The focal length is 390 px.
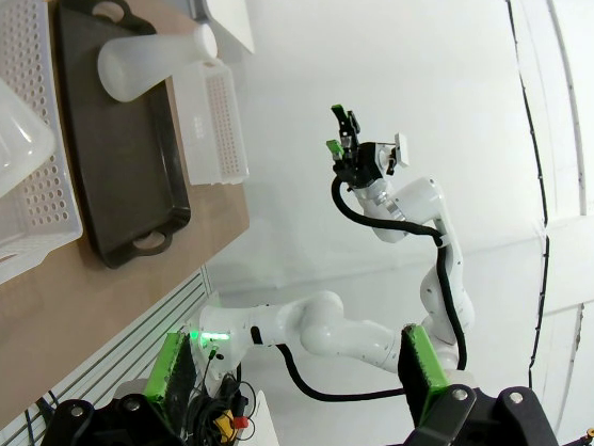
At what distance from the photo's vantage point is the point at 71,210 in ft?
1.11

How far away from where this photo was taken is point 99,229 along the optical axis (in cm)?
47.8

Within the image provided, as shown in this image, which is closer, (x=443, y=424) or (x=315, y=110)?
(x=443, y=424)

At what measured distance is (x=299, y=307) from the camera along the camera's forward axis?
1081mm

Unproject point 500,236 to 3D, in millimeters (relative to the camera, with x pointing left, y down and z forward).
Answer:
(-940, 62, 1621)

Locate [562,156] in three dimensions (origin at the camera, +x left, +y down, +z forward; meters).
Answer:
(-1.234, -0.305, 1.484)

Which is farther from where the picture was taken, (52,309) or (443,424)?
(52,309)

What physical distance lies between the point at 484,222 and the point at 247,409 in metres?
1.28

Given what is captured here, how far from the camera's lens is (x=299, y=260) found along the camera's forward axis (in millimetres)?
1869

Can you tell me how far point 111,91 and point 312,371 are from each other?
1.73 m

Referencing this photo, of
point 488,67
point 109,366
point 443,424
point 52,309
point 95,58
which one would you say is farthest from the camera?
point 488,67

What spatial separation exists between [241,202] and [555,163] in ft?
4.67

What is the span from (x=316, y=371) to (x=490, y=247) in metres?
1.06

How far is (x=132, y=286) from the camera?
53.7 cm

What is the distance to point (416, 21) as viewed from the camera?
4.873ft

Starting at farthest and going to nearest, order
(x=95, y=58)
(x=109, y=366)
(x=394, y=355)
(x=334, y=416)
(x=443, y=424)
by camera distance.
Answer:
(x=334, y=416)
(x=394, y=355)
(x=109, y=366)
(x=95, y=58)
(x=443, y=424)

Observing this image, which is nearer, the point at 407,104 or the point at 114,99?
the point at 114,99

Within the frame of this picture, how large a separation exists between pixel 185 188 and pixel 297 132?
107.6 cm

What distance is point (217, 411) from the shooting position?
1.00m

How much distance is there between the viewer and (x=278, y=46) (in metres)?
1.62

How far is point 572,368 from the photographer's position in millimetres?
1681

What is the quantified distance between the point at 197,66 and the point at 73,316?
0.55 m

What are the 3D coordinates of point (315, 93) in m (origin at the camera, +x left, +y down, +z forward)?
(-0.082, -0.571, 1.645)
